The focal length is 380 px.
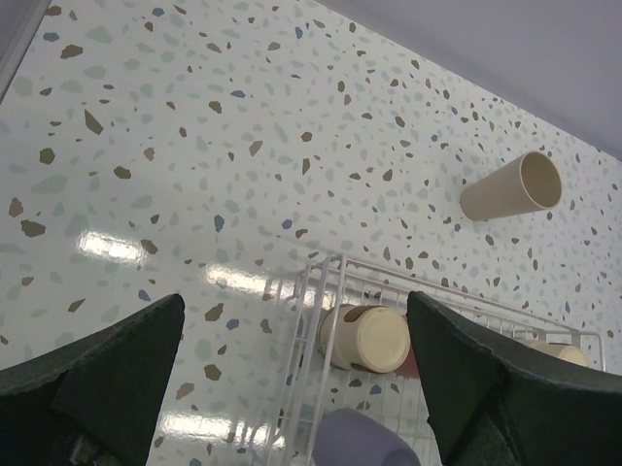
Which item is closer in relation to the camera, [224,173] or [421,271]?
[224,173]

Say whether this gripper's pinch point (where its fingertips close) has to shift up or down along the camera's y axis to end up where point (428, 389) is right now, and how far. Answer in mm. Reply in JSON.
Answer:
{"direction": "down", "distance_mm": 26}

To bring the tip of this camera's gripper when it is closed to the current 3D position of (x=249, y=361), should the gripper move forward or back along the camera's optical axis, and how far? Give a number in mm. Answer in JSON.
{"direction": "forward", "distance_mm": 301}

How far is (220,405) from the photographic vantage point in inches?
16.80

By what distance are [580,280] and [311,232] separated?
0.558m

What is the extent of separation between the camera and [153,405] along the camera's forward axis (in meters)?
0.116

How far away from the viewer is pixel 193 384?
16.55 inches

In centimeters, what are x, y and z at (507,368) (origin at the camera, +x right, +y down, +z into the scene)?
(3.9, 2.7, 7.6)

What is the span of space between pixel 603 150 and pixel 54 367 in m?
1.052

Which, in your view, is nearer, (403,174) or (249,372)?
(249,372)

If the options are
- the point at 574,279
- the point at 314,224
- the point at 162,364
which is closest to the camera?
the point at 162,364

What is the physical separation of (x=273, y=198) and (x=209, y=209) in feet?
0.279

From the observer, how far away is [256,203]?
49.3 cm

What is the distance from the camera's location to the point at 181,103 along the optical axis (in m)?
0.481

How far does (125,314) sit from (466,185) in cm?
54.9

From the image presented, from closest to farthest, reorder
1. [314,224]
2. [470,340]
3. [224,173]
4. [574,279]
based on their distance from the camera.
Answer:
[470,340]
[224,173]
[314,224]
[574,279]

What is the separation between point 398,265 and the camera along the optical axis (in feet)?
1.840

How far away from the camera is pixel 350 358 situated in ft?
1.269

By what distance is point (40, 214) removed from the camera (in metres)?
0.396

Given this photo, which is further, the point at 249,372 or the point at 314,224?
the point at 314,224

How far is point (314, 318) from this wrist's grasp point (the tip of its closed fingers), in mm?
271

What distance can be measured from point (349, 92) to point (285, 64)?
0.353 ft

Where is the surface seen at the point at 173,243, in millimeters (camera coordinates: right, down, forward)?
(-168, 8, 443)

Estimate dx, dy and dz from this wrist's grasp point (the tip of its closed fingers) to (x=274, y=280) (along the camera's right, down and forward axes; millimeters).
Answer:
(-46, 31, 333)

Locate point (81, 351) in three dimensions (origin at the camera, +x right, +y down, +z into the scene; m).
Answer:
(-0.056, 0.027, 0.088)

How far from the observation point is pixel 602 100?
0.719 metres
